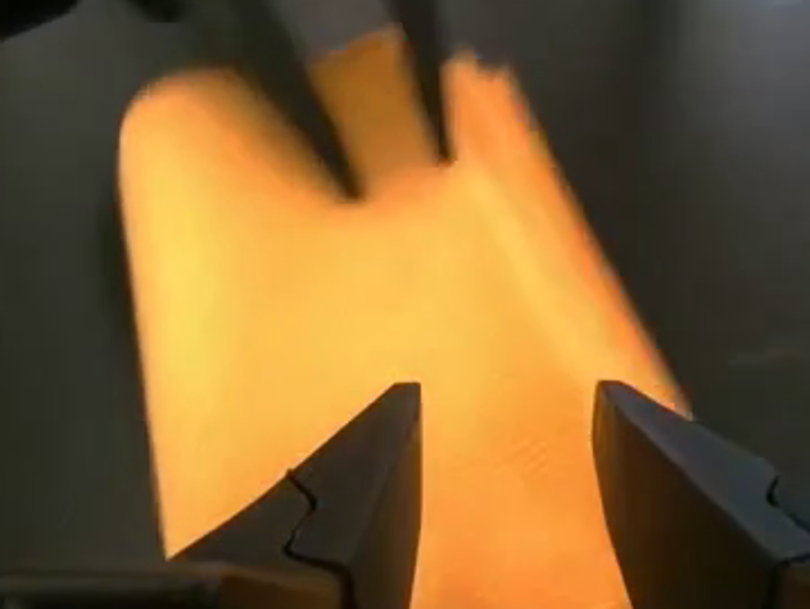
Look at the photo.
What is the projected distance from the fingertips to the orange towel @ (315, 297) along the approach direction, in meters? 0.060 meters
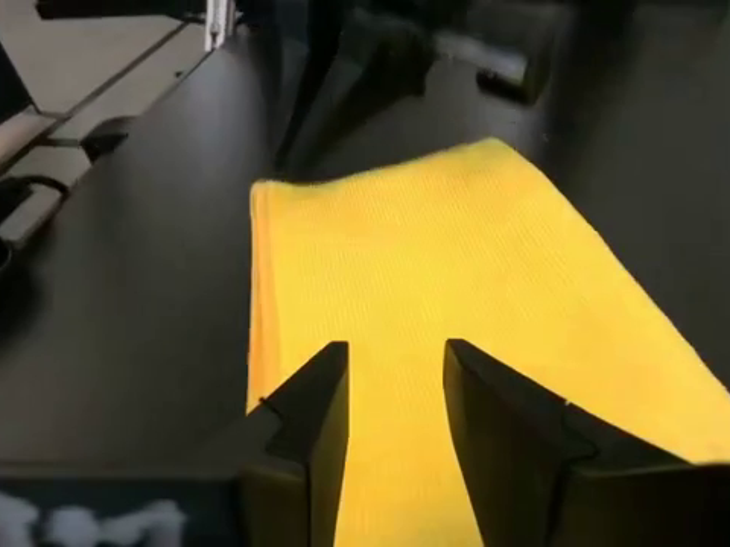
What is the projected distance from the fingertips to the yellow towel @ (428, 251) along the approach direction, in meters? 0.123 meters
